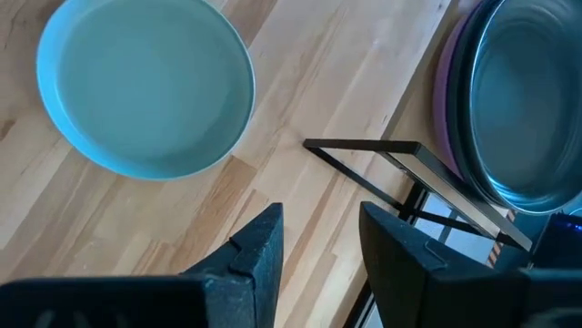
<question>My camera shows the plate at (x=144, y=68); should I move up or down in this frame to point straight at it?</question>
<answer>Up.</answer>
<question>Give the lateral move that would center the gripper on the plate at (x=144, y=68). Measure in centimeters.</question>
<answer>Left by 16.1 cm.</answer>
<question>How far should I advance the hand so its fingertips are level with the plate at (x=144, y=68) in centimeters?</question>
<answer>Roughly 20.7 cm.</answer>
